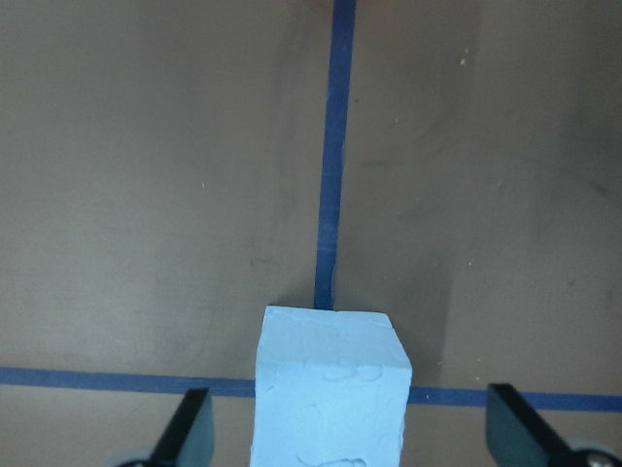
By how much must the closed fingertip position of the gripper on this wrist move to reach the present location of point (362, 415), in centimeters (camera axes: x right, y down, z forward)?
(0.7, 1.2, 1.3)

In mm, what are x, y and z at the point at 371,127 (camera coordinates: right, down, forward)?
(27, -49, 210)

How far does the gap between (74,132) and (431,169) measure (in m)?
0.167

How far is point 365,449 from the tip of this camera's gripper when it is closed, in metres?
0.033

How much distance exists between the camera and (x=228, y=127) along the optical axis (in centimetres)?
20.9

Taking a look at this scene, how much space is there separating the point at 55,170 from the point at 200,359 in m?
0.115

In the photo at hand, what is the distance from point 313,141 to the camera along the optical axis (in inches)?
8.31

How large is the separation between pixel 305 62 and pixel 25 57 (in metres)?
0.126

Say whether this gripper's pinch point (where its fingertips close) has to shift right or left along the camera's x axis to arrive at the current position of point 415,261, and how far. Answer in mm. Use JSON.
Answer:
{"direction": "right", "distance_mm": 39}

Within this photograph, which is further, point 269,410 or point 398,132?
point 398,132

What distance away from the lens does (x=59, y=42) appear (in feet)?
0.658

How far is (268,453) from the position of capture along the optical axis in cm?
17.6

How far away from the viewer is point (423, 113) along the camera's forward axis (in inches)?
8.22

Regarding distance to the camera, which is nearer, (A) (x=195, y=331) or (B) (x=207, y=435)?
(B) (x=207, y=435)

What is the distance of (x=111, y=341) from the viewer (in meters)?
0.230

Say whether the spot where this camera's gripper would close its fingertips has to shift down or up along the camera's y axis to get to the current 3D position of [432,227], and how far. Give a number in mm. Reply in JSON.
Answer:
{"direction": "up", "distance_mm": 61}

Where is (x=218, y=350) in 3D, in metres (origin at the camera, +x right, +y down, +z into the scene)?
(-0.048, 0.060, 0.231)

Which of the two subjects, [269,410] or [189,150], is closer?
[269,410]

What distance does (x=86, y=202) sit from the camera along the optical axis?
0.216 meters

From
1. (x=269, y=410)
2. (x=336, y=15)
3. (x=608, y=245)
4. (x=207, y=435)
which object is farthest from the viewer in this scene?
(x=608, y=245)

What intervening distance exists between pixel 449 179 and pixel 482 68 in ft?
0.169

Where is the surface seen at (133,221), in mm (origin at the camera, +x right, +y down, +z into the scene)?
(-86, -6, 218)

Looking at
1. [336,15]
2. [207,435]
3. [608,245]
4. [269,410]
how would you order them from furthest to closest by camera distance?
[608,245] → [336,15] → [269,410] → [207,435]

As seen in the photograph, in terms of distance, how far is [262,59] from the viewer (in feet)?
0.667

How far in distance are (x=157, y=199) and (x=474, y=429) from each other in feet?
0.665

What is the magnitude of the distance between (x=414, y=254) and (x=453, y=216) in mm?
26

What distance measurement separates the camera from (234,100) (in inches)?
8.14
